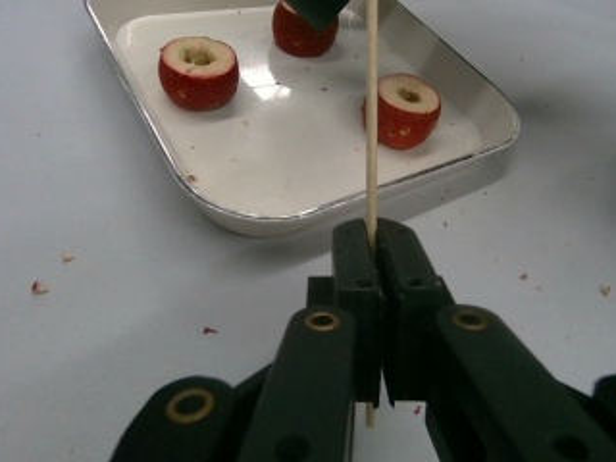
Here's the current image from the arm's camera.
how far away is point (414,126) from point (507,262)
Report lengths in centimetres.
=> roughly 6.3 centimetres
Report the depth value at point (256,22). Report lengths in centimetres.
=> roughly 21.3 centimetres
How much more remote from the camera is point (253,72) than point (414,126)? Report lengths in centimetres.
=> roughly 2.6 centimetres
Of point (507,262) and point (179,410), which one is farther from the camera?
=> point (507,262)
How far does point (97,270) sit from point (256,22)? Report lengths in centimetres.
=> roughly 15.2 centimetres
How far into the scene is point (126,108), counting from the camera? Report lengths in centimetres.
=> roughly 16.3 centimetres
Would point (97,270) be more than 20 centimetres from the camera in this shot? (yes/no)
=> no
